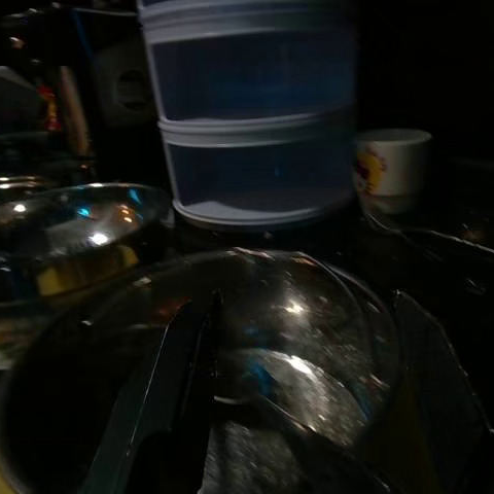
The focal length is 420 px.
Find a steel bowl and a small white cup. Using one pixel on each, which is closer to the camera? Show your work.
Steel bowl: pixel (303, 324), depth ≈ 23.3 cm
Small white cup: pixel (392, 154), depth ≈ 43.6 cm
Compare the depths: 23.3 < 43.6
Answer: steel bowl
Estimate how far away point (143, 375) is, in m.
0.076
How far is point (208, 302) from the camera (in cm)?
9.5
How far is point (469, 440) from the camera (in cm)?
7.0
